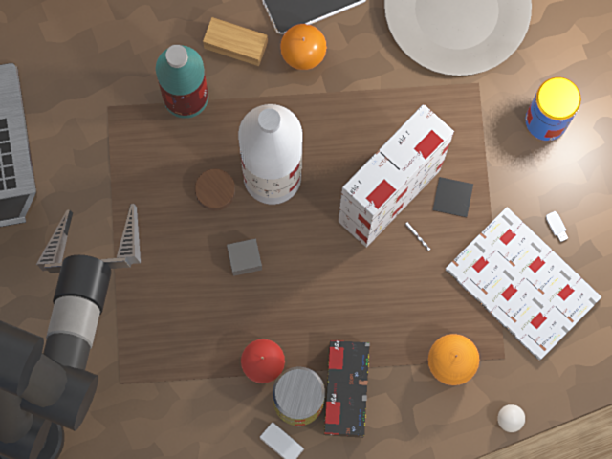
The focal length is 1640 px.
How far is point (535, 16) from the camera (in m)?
2.545
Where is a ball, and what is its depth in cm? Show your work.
Position in the image: (511, 418)
Endpoints: (502, 409), (520, 427)
Size in pixels = sqrt((520 - 502)^2 + (427 - 409)^2) = 25 px
Real size: about 3.7 cm
Distance from the camera = focal length * real size / size in pixels = 1640 * 3.7 / 25 = 242.7 cm
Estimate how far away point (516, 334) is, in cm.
242.7
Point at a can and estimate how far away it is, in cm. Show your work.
Position in the image: (298, 396)
Endpoints: (298, 367), (298, 425)
Size in pixels = 425 - 367 = 58 px
Real size: about 8.6 cm
Distance from the camera = focal length * real size / size in pixels = 1640 * 8.6 / 58 = 243.2 cm
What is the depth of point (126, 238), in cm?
220.9
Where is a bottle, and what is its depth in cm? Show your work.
Position in the image: (271, 153)
Endpoints: (241, 154), (301, 154)
Size in pixels = 301 - 241 = 60 px
Real size: about 8.6 cm
Distance from the camera = focal length * real size / size in pixels = 1640 * 8.6 / 60 = 235.1 cm
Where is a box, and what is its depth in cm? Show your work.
Position in the image: (346, 388)
Endpoints: (344, 436), (349, 342)
Size in pixels = sqrt((349 - 344)^2 + (436 - 342)^2) = 94 px
Real size: about 13.8 cm
Distance from the camera = focal length * real size / size in pixels = 1640 * 13.8 / 94 = 240.8 cm
